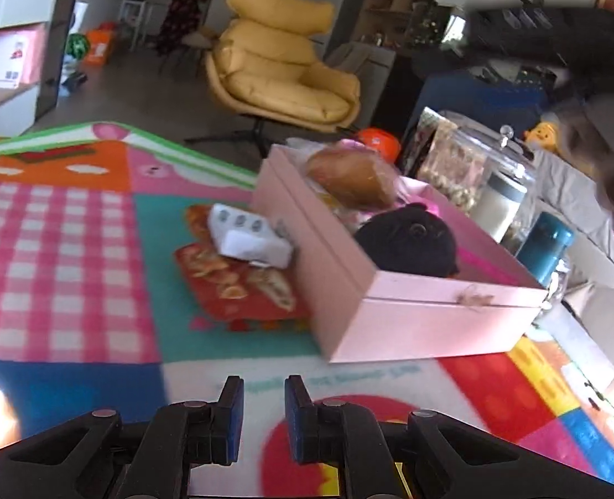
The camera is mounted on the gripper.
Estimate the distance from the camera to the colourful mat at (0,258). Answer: 20.3 cm or so.
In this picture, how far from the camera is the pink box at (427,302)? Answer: Around 24.2 cm.
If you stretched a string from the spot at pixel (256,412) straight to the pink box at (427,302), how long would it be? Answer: Roughly 12.0 cm in a straight line.
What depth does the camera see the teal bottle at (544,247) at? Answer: Close to 50.7 cm.
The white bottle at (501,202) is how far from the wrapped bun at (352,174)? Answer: Looks like 38.2 cm.
